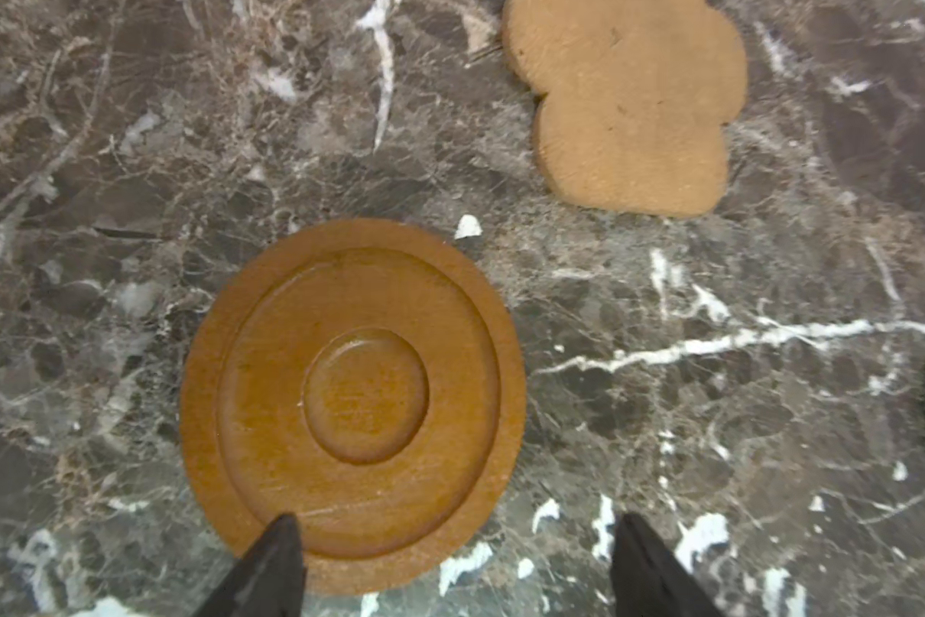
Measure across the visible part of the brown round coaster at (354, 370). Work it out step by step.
Physical size ≈ 10.8 cm
Opposite edges: (198, 331), (509, 476)
Apparent size = √((509 − 198)² + (476 − 331)²) = 343 px
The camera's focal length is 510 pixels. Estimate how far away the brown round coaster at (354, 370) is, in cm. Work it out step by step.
Depth = focal length × physical size ÷ apparent size = 510 × 10.8 ÷ 343 = 16.1 cm
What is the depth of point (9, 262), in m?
0.152
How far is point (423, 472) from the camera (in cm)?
16.8
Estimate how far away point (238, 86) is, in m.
0.177
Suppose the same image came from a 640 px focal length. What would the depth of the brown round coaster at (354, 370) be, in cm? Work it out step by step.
Depth = focal length × physical size ÷ apparent size = 640 × 10.8 ÷ 343 = 20.2 cm
